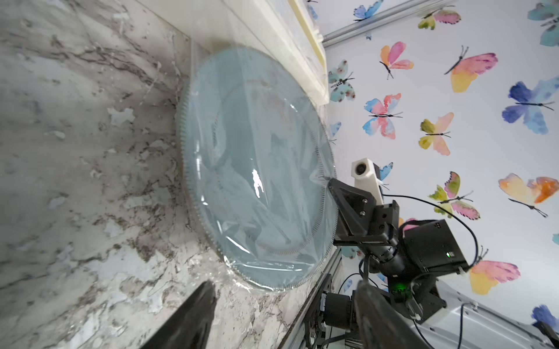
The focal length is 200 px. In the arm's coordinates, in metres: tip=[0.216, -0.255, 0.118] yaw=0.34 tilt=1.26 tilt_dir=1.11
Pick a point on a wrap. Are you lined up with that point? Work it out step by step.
Wrap: pixel (257, 181)
Where the gripper would land if it went straight down: (147, 272)
Gap right in the image ≈ 0.041 m
Gap up in the image ≈ 0.064 m
Image right, in the arm's axes = (cos(yaw), sin(yaw)) = (cos(0.34), sin(0.34)) = (0.943, 0.333)
Image up, in the arm's axes = (-sin(yaw), cos(yaw)) = (-0.333, 0.943)
Move = gap right × image right + gap up × image up = 0.041 × (0.943, 0.333) + 0.064 × (-0.333, 0.943) = (0.017, 0.074) m
New position = tip + move = (0.216, -0.255) + (0.017, 0.074) = (0.233, -0.181) m
Distance to move = √(0.017² + 0.074²) = 0.076 m
Lined up (within 0.02 m)? 0.076 ≥ 0.02, so no
